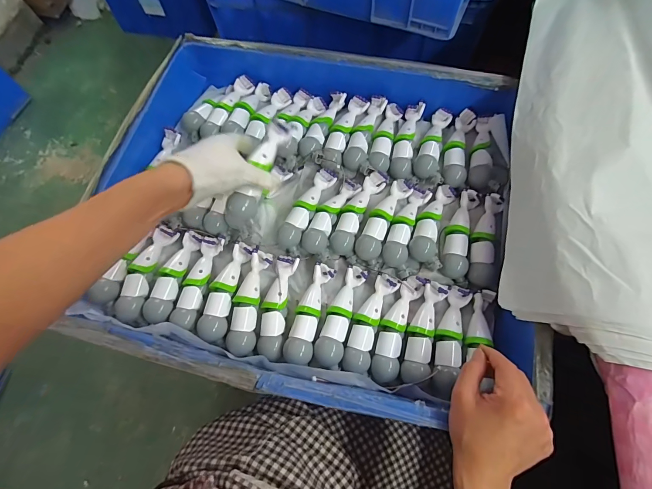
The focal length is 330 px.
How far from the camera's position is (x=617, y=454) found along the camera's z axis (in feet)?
0.91

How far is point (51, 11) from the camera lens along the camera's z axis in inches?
59.56

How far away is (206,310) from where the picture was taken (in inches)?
16.38

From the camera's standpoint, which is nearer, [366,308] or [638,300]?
[638,300]

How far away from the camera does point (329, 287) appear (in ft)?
1.49

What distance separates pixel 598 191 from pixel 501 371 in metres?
0.22

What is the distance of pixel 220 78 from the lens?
606 mm

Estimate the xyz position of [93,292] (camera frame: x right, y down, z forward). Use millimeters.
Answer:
(-305, 62, 427)

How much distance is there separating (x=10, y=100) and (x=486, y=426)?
199.0 cm

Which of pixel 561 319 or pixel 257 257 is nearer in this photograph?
pixel 561 319

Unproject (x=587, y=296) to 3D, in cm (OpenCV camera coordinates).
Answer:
(25.1, 5.0, 31.4)

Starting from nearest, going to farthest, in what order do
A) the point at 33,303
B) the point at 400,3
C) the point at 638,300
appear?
1. the point at 33,303
2. the point at 638,300
3. the point at 400,3

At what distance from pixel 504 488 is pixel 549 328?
16.3cm

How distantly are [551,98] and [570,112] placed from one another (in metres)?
0.03

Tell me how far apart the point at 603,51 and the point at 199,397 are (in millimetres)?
1182

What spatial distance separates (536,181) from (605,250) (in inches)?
4.14

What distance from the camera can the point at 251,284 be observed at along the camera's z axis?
43.0cm

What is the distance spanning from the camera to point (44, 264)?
241 mm

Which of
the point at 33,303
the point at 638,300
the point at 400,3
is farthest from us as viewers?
the point at 400,3

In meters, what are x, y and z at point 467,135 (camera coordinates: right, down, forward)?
(0.234, -0.179, 0.538)

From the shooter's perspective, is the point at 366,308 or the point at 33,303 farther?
the point at 366,308

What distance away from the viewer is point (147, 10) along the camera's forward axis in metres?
1.49

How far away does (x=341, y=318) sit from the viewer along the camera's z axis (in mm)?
421
